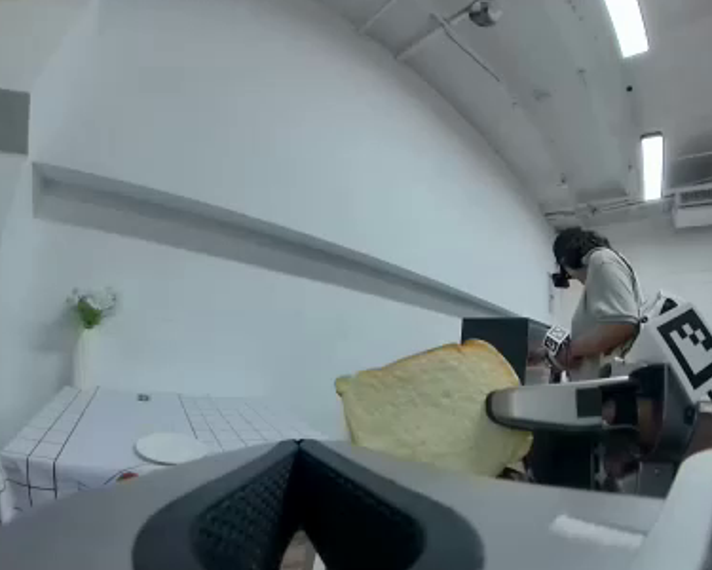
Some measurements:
I want the one farther from the camera, the surface at column 200, row 113 or the flower vase at column 88, row 322. Use a full sentence. Of the surface at column 200, row 113 and the flower vase at column 88, row 322, the camera is farther from the surface at column 200, row 113.
Is the small plate at column 168, row 447 less than 30cm from the camera? (yes/no) no
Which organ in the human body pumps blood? The heart
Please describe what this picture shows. A gripper holds a slice of bread in a white room, with a covered table on the left and a person standing on the right.
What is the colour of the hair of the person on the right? Black
In this picture, how far from the camera is the slice at column 439, row 405, in centimetres? Use a full sentence. The slice at column 439, row 405 appears at a camera distance of 20.3cm.
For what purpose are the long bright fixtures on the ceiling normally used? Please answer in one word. Lighting
